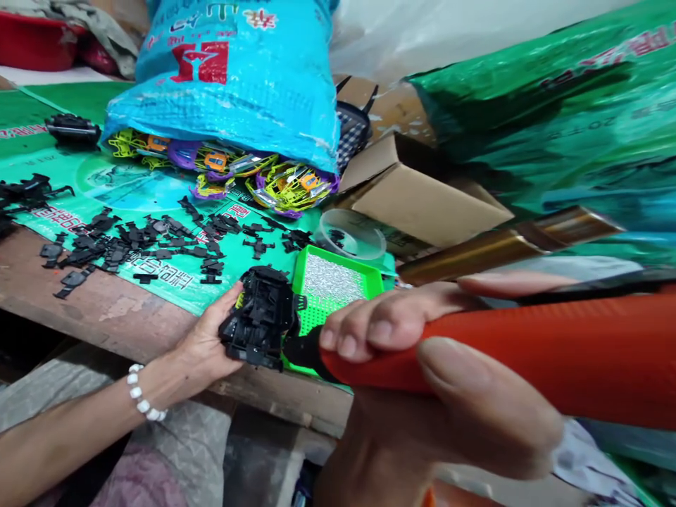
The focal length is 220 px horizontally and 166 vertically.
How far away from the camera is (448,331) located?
11.8cm

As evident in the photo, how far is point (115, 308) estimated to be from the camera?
17.5 centimetres

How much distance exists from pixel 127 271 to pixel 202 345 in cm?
16.2

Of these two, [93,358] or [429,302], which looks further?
[93,358]

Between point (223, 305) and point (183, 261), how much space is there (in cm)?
12.1

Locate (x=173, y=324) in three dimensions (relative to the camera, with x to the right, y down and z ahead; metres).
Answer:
(-0.181, 0.115, 0.211)

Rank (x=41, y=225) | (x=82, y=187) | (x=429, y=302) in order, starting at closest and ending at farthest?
(x=429, y=302) → (x=41, y=225) → (x=82, y=187)

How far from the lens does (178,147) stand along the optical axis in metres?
0.304

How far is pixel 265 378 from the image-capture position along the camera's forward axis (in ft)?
0.825

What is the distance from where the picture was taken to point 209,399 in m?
0.266

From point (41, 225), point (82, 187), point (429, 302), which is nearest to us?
point (429, 302)

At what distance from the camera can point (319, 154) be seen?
1.477 ft

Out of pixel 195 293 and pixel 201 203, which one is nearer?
pixel 195 293

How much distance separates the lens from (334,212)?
1.699 ft

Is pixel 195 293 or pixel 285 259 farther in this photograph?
pixel 285 259

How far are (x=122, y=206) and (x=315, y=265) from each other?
0.348 metres

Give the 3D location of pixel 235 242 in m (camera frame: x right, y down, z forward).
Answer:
(-0.158, -0.025, 0.342)

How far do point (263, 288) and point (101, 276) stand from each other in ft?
0.689

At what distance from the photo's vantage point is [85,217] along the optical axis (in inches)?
7.69

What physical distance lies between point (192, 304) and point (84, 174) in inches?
13.65

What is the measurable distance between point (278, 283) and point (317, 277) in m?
0.104

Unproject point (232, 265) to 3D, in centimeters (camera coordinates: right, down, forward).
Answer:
(-14.9, 2.6, 30.9)

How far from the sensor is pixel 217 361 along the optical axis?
176 millimetres
